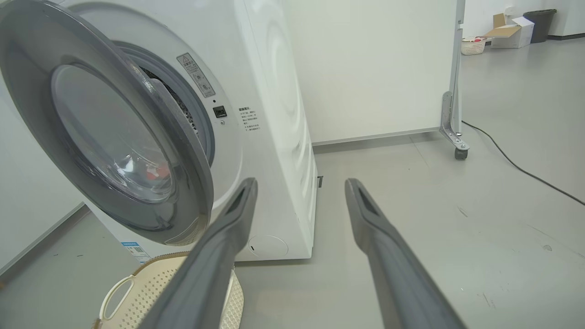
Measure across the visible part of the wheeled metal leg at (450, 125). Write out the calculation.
Real size: about 24.6 cm
Opposite edges: (442, 98), (461, 159)
Size in pixels = sqrt((461 - 442)^2 + (159 - 98)^2) = 64 px
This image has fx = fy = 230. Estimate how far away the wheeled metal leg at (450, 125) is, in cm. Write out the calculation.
Distance = focal length * real size / size in pixels = 230 * 24.6 / 64 = 88.4 cm
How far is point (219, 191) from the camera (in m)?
0.504
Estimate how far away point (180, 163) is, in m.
0.305
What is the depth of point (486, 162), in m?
0.781
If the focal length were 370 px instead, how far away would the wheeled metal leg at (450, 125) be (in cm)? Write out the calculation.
Distance = focal length * real size / size in pixels = 370 * 24.6 / 64 = 142.2 cm
